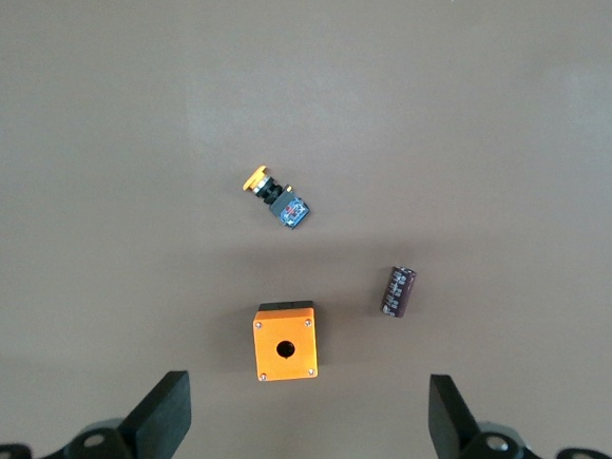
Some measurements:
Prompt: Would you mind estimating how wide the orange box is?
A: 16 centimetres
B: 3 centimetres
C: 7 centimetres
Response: C

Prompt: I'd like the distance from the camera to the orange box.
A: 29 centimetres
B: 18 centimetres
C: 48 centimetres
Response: C

